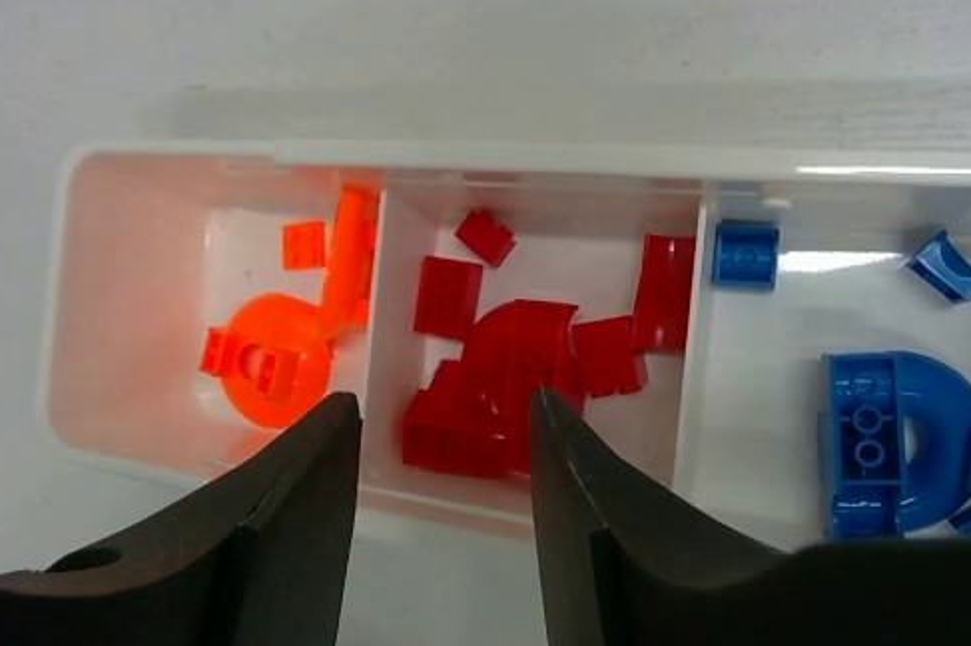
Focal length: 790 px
Q1. Report the distance the white tray at 507,166 lies ahead of the fingertips along the gripper's heading. Answer in a sentence.
A1. The fingertips would draw even with the white tray at 507,166 after a forward move of 6.2 centimetres.

Q2. Is the white tray at 507,166 to the gripper's left or to its right? Answer in a sentence.
A2. With respect to the fingers, the white tray at 507,166 is located on the right.

